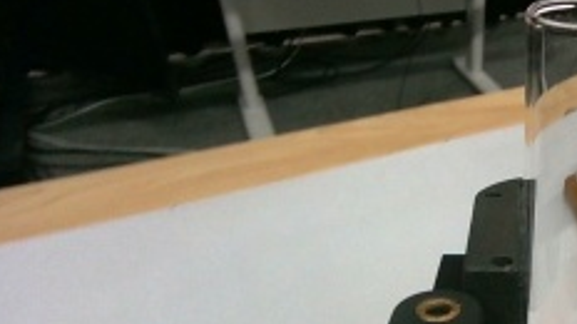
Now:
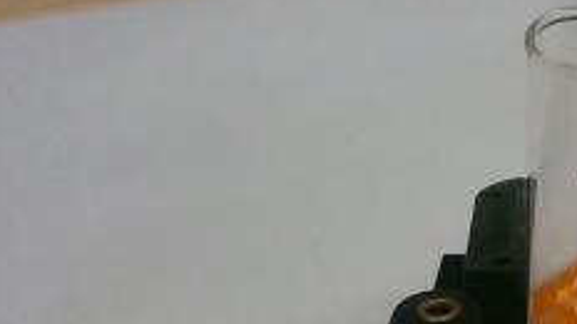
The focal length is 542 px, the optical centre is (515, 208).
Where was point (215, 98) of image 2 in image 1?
[213, 308]
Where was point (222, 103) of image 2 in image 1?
[219, 313]
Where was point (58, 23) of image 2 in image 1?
[80, 238]
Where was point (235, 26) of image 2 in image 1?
[233, 235]
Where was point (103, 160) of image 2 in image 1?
out of view
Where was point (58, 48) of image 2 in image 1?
[79, 263]
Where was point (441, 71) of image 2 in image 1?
[408, 274]
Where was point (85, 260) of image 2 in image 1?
out of view
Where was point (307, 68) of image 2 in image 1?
[293, 276]
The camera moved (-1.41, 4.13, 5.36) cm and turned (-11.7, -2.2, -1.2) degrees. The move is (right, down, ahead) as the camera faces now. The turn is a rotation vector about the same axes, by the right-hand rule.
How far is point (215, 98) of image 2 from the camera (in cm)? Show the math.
Same point in image 1: (213, 308)
Lens distortion: small
With the camera's turn undone = (213, 308) rotated by (11.7, 2.2, 1.2) degrees = (243, 189)
Disparity in y = 189 - 98 = 91 px
Pixels from centre = 189 - 208 = -19 px
Depth = (focal length · move down - pixels from centre · move ahead) / disparity = (542 · 4.13 - (-19) · 5.36) / 91 = (2238.46 - (-101.84)) / 91 = 2340.3 / 91 = 25.7 cm
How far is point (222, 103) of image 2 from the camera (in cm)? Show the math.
Same point in image 1: (219, 313)
Lens distortion: small
With the camera's turn undone = (219, 313) rotated by (11.7, 2.2, 1.2) degrees = (249, 194)
Disparity in y = 194 - 103 = 91 px
Pixels from centre = 194 - 208 = -14 px
Depth = (focal length · move down - pixels from centre · move ahead) / disparity = (542 · 4.13 - (-14) · 5.36) / 91 = (2238.46 - (-75.04)) / 91 = 2313.5 / 91 = 25.4 cm
